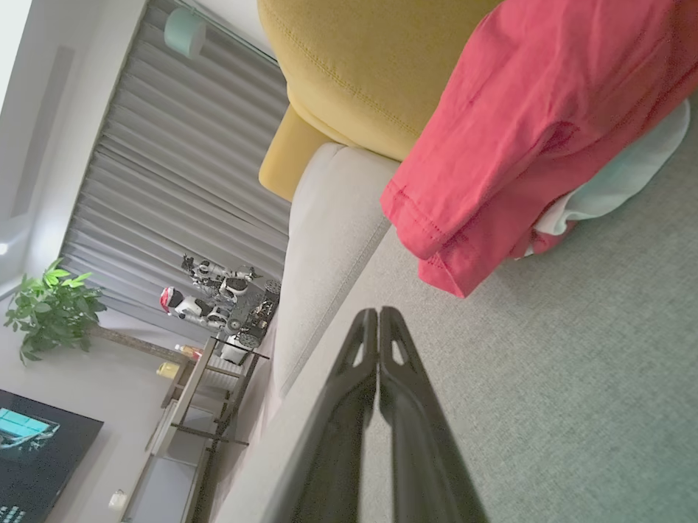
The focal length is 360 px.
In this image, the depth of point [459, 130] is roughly 0.2 meters.
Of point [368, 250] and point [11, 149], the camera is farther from point [11, 149].
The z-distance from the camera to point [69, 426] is 2.5 meters.
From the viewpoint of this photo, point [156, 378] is 3.4 meters away.
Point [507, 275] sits 0.2 meters from the camera.
